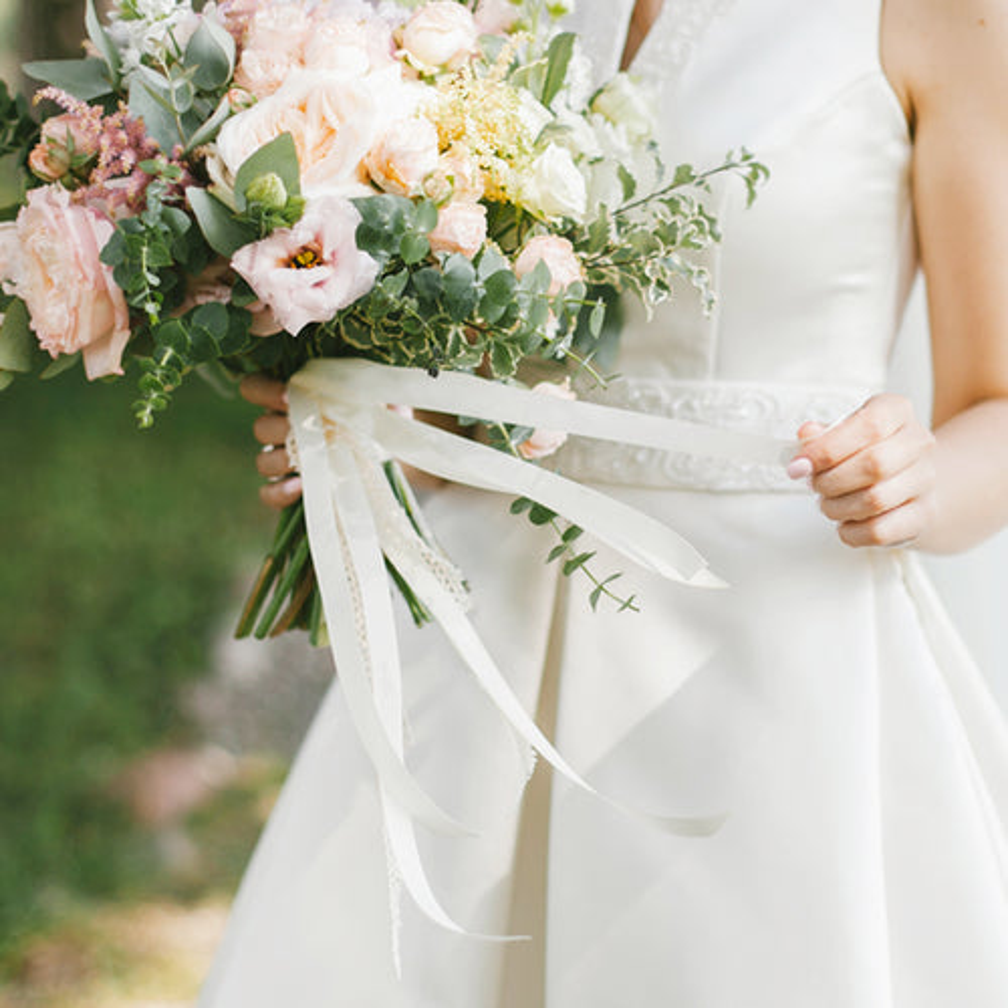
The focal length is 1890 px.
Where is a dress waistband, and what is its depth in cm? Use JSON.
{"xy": [714, 414], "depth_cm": 121.9}
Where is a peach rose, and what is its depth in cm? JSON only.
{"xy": [319, 128], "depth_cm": 104.3}
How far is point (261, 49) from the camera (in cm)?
107.1
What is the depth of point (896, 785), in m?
1.17
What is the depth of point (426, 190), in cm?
105.4
